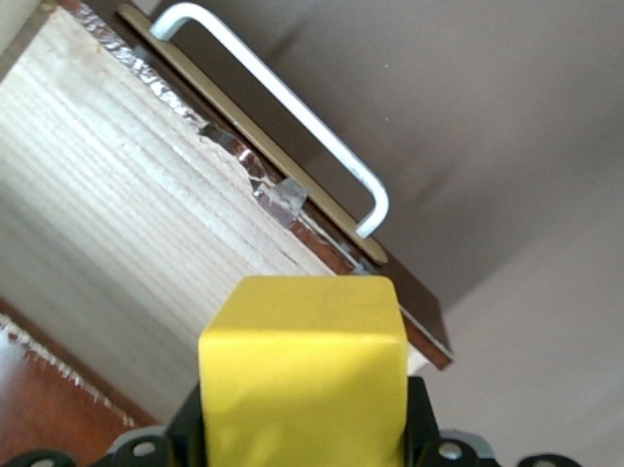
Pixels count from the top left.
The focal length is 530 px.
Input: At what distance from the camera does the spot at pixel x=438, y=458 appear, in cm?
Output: 11.2 cm
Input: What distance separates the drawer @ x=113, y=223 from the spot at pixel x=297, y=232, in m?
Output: 0.156 m
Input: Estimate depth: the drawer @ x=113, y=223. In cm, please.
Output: 36.9 cm
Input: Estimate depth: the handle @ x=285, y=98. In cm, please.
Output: 29.3 cm
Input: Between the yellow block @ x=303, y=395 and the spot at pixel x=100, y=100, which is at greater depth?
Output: the spot at pixel x=100, y=100
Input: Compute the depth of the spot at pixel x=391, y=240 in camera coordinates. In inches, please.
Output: 18.5 in
